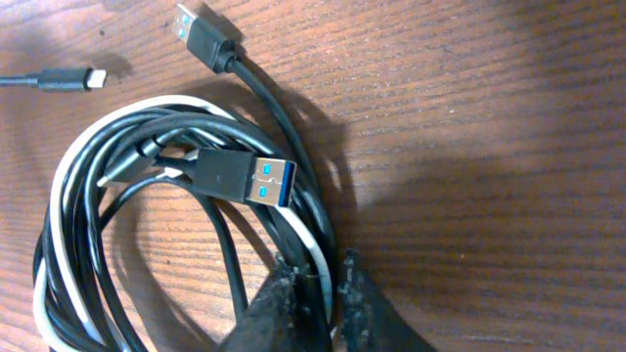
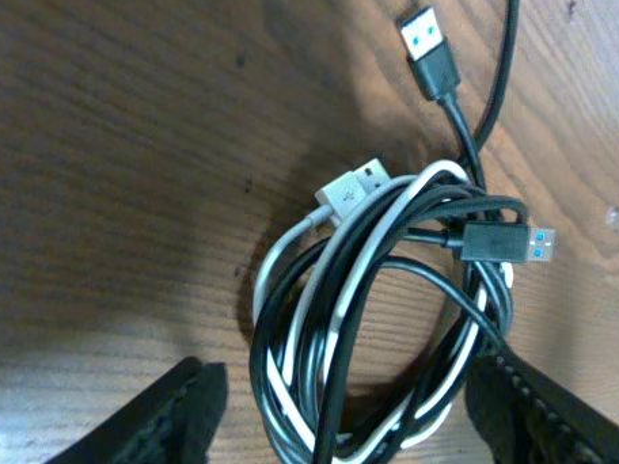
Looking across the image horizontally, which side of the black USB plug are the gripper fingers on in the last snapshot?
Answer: left
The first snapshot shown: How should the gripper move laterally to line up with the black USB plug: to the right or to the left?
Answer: left
